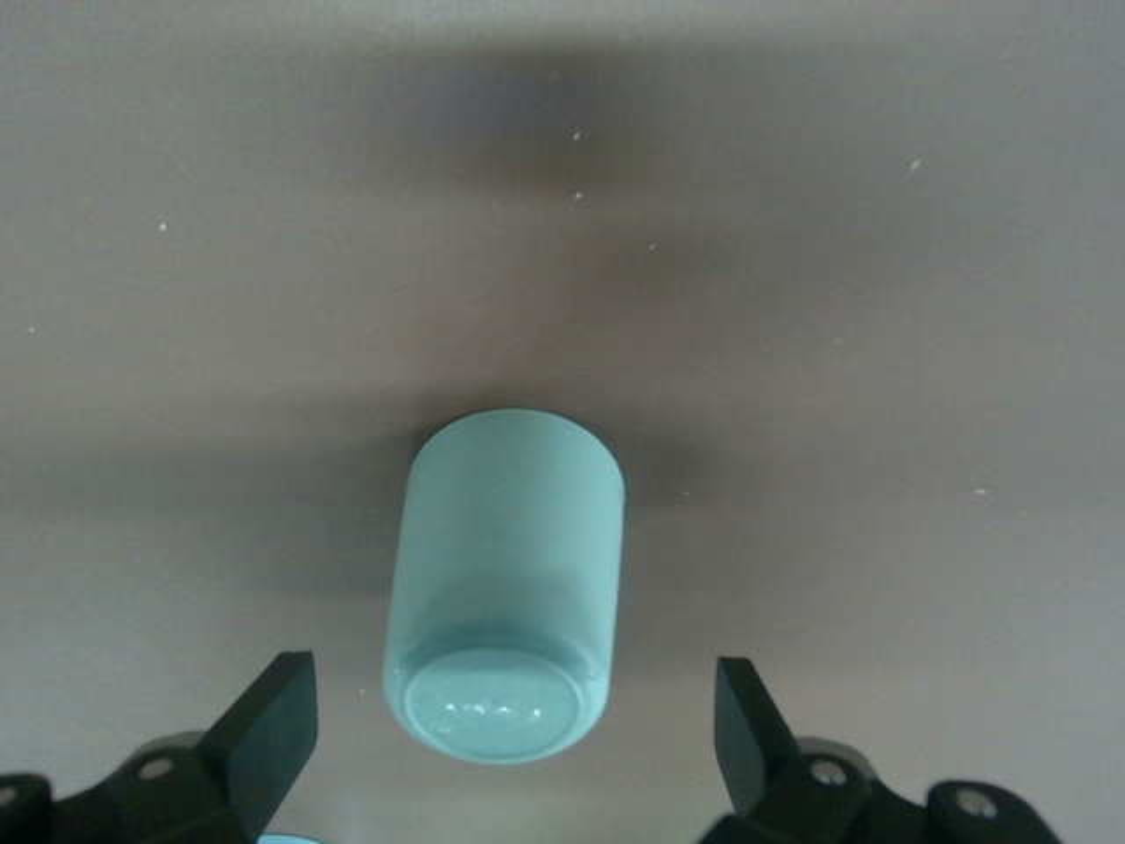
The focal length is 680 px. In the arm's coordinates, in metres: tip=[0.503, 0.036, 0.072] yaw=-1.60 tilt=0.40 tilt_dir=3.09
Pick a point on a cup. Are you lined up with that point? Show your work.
Cup: pixel (512, 563)
Where the gripper would land: (522, 672)
Error right in the picture ≈ -0.003 m
Error up in the picture ≈ 0.018 m
Picture right, in the arm's axes = (cos(yaw), sin(yaw)) = (cos(-1.60), sin(-1.60)) = (-0.029, -1.000)
Picture up, in the arm's axes = (-sin(yaw), cos(yaw)) = (1.000, -0.029)
Move = error right × picture right + error up × picture up = -0.003 × (-0.029, -1.000) + 0.018 × (1.000, -0.029) = (0.018, 0.002) m
Target = tip + move = (0.503, 0.036) + (0.018, 0.002) = (0.521, 0.038) m
Distance to move = √(0.018² + 0.002²) = 0.018 m
Lined up (within 0.02 m)? 0.018 < 0.02, so yes
